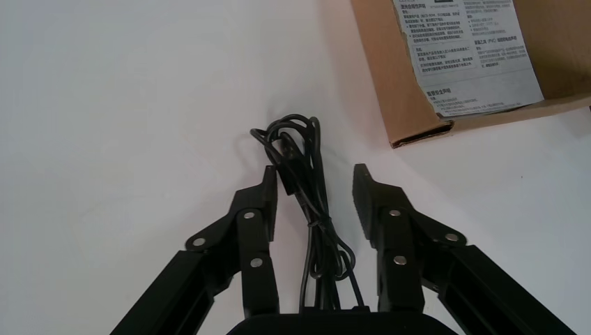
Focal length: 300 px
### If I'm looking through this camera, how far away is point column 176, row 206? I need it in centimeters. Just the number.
16

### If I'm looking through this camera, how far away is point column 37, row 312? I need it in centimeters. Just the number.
13

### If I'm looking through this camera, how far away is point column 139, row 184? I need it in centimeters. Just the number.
15

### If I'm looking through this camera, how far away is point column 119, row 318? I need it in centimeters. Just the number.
14

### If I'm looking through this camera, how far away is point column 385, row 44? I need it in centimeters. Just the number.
19

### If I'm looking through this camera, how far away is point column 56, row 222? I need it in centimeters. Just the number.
14

